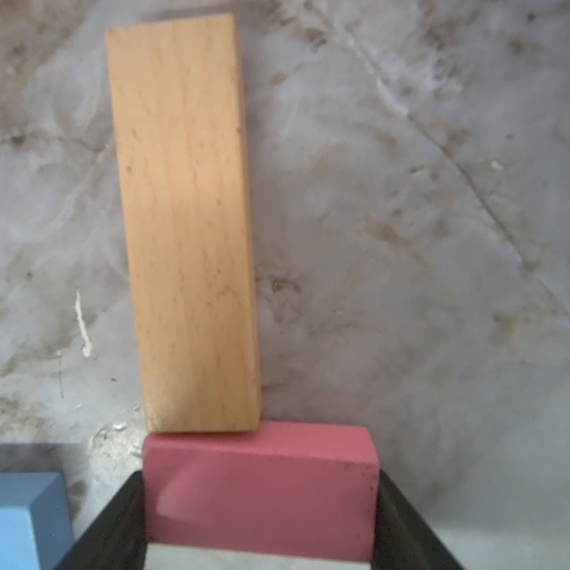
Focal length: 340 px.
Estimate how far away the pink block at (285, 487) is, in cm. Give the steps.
Real size ≈ 5.9 cm
Edges: (143, 476), (376, 495)
Size in the image = √((376 - 143)² + (495 - 476)²) = 234 px
Distance from the camera = focal length · real size / size in the image = 340 · 5.9 / 234 = 8.6 cm
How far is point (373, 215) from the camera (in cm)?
8.9
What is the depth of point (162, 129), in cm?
7.6
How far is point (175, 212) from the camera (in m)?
0.078
